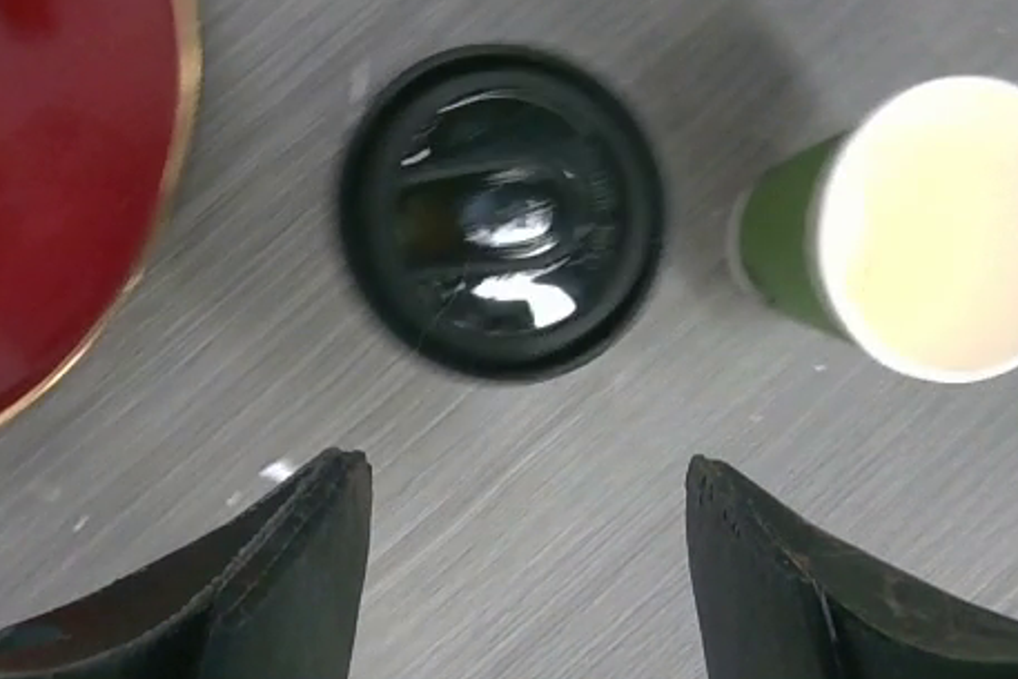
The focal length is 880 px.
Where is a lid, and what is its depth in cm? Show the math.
Pixel: (502, 183)
Edge pixels: (501, 47), (501, 377)
Apparent size = 377 - 47 = 330 px
Actual size: about 8.4 cm
Depth = focal length * actual size / apparent size = 880 * 8.4 / 330 = 22.4 cm
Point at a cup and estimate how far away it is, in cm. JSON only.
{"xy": [932, 234], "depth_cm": 27.9}
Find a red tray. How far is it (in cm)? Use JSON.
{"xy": [56, 56], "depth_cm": 30.3}
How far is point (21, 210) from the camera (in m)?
0.31
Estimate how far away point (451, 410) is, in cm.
34.2
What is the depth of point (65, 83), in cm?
30.5
